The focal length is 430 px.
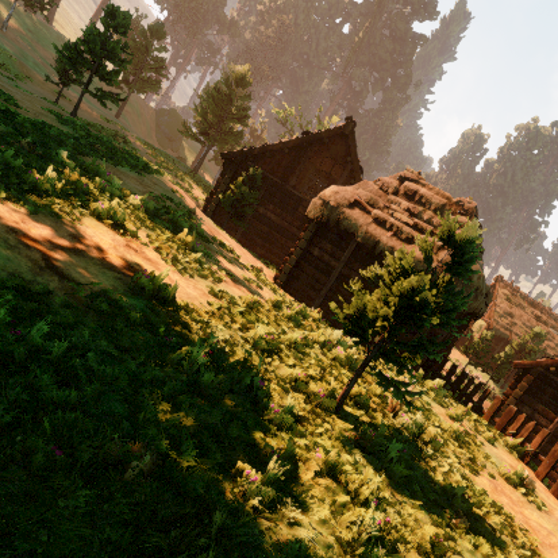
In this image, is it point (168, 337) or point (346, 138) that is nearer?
point (168, 337)

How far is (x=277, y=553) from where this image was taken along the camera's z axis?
3280 millimetres

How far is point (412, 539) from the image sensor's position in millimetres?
4524

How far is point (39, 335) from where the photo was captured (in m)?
4.06

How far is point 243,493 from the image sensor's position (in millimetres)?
3841

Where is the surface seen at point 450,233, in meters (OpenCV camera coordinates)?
(2.48, -0.64, 6.12)

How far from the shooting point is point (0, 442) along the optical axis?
304 centimetres

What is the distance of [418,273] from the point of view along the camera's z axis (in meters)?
6.59

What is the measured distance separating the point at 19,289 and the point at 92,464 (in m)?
2.64

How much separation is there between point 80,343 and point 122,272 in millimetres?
3049

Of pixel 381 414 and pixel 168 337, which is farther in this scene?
pixel 381 414

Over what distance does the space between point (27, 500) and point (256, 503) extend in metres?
1.75

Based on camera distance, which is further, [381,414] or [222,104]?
[222,104]

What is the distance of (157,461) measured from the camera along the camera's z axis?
365 centimetres

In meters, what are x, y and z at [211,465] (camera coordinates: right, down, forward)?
(-0.62, 1.76, 3.95)

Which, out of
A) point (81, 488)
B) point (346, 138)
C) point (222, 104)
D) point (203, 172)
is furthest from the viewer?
point (203, 172)

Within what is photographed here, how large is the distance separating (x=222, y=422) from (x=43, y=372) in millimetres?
1825

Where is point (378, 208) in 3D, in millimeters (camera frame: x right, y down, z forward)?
(3716, -2473, 15919)

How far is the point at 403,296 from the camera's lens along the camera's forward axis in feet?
19.7

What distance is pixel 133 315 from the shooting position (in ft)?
20.0

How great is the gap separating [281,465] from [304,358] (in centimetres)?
406

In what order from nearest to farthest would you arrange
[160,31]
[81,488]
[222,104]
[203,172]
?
[81,488] < [222,104] < [160,31] < [203,172]

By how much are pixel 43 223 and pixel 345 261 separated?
34.0ft
